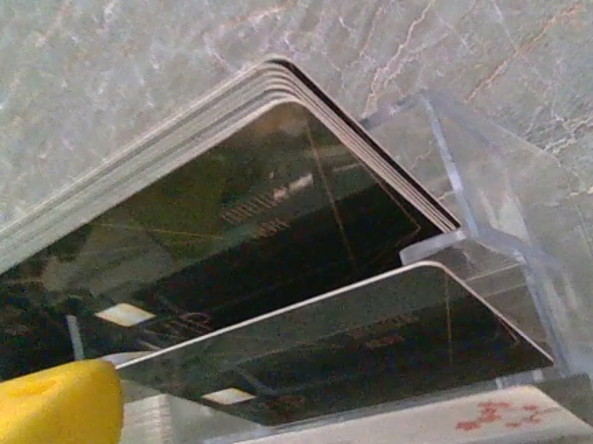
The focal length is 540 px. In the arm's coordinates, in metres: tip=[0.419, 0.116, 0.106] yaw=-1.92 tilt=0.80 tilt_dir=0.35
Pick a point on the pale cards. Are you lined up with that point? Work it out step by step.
Pale cards: pixel (466, 422)
Going straight down, the gripper lands at: (404, 364)
Error right in the picture ≈ 0.007 m
Error up in the picture ≈ -0.013 m
Picture right, in the arm's axes = (cos(yaw), sin(yaw)) = (cos(-1.92), sin(-1.92)) = (-0.342, -0.940)
Picture up, in the arm's axes = (-sin(yaw), cos(yaw)) = (0.940, -0.342)
Move = error right × picture right + error up × picture up = 0.007 × (-0.342, -0.940) + (-0.013) × (0.940, -0.342) = (-0.015, -0.002) m
Target = tip + move = (0.419, 0.116) + (-0.015, -0.002) = (0.404, 0.114) m
Length of the move = √((-0.015)² + (-0.002)²) = 0.015 m
Lined up (within 0.02 m)? 0.015 < 0.02, so yes
